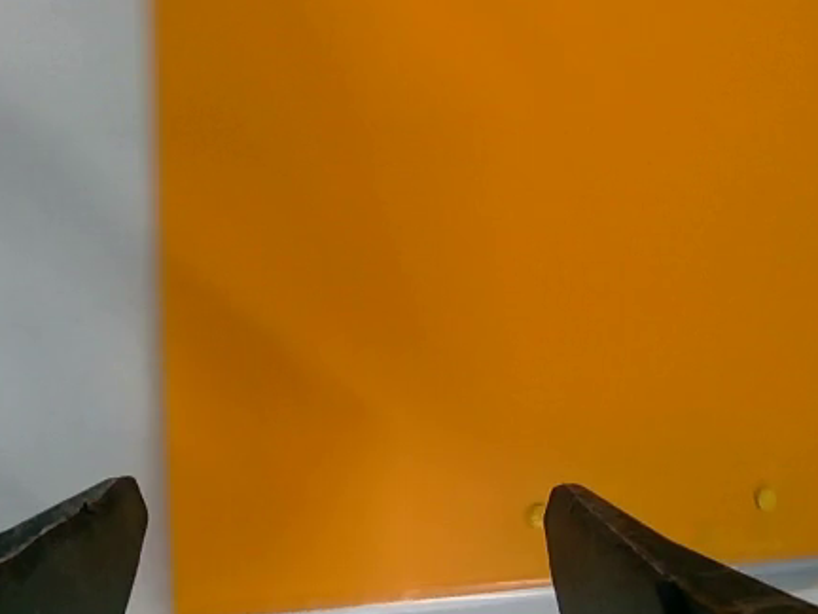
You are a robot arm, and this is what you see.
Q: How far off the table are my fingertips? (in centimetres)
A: Approximately 7.7 cm.
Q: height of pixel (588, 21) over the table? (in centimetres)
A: Approximately 0.0 cm.
